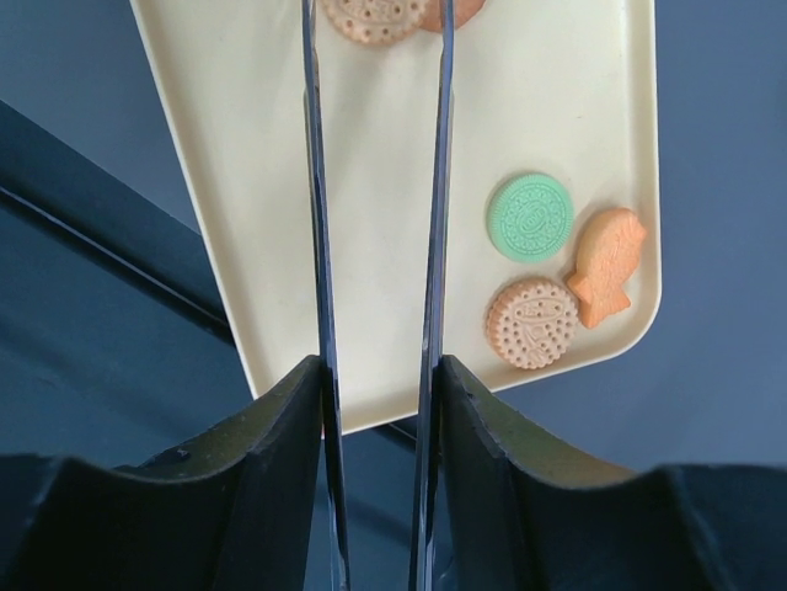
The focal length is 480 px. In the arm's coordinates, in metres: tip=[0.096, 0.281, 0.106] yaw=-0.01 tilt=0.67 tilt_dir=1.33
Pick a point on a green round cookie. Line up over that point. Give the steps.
Green round cookie: at (531, 212)
Going straight down, the gripper lands at: (348, 299)
Error right in the image ~ 0.090 m
Error up in the image ~ 0.043 m
Image right, in the arm's axes = (cos(yaw), sin(yaw)) = (cos(-0.01), sin(-0.01)) = (1.000, -0.010)
Image up, in the arm's axes = (-sin(yaw), cos(yaw)) = (0.010, 1.000)
Move = error right * image right + error up * image up = 0.090 * (1.000, -0.010) + 0.043 * (0.010, 1.000) = (0.090, 0.042) m
Goal = tip + move = (0.096, 0.281) + (0.090, 0.042) = (0.186, 0.323) m
Length of the move = sqrt(0.090**2 + 0.042**2) = 0.099 m
Lined up before the move (within 0.02 m)? 0.099 >= 0.02, so no
